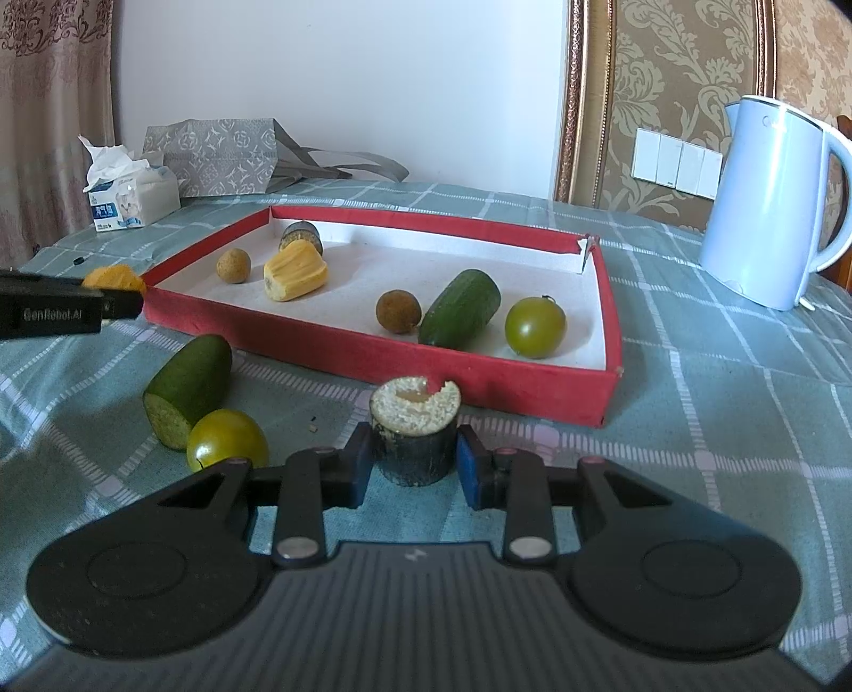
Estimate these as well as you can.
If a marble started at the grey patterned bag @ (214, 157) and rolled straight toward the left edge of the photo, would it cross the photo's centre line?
no
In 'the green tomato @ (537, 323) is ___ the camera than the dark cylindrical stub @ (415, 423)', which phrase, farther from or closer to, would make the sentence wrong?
closer to
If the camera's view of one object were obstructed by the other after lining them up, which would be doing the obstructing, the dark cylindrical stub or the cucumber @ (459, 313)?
the dark cylindrical stub
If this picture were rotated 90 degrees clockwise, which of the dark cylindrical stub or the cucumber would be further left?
the dark cylindrical stub
